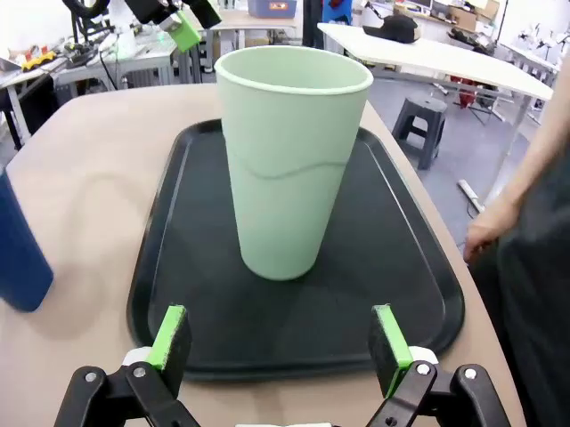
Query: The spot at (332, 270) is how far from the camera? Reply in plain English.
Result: The spot at (332, 270) is at a depth of 26 centimetres.
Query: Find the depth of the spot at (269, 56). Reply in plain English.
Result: Seen from the camera, the spot at (269, 56) lies at a depth of 19 centimetres.
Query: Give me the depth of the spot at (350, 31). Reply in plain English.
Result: Along the camera's viewing axis, the spot at (350, 31) is 116 centimetres out.
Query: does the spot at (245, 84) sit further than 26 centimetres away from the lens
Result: No.
